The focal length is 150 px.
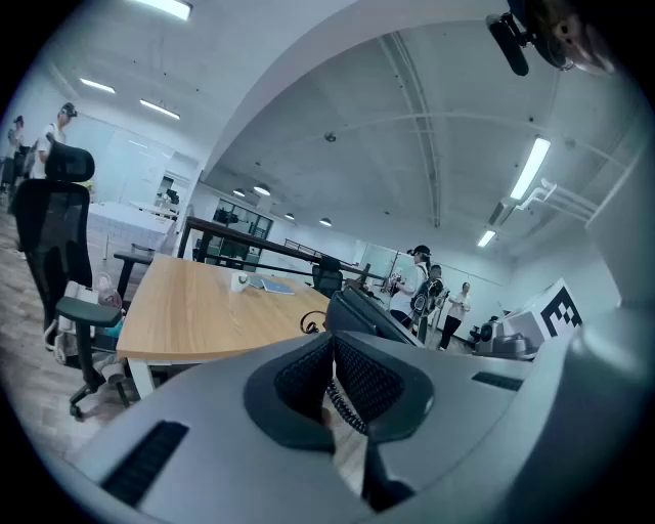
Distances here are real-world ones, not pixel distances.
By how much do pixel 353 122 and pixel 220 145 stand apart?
7.490ft

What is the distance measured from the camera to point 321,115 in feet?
6.995

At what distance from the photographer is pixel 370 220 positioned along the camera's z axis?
223.42 inches

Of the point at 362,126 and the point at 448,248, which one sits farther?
the point at 448,248

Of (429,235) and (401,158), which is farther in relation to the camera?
(429,235)

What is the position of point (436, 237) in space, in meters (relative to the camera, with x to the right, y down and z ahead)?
(3.803, -0.746, 4.793)

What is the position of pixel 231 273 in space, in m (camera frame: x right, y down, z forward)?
(-0.652, 0.100, 0.939)

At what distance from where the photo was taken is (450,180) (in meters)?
2.515

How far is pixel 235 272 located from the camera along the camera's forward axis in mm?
745

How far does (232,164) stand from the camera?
4.464 metres

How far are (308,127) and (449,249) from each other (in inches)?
217.41

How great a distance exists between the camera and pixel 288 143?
313.2 centimetres

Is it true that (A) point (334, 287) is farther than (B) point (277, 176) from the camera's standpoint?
No

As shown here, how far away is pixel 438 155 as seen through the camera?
2014 mm

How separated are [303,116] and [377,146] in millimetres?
1520

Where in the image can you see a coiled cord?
[340,401]

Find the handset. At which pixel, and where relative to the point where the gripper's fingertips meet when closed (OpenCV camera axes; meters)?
(363, 313), offset (0.023, -0.005, 0.021)

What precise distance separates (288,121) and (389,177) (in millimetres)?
2616

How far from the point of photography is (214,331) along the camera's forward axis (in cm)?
39.8
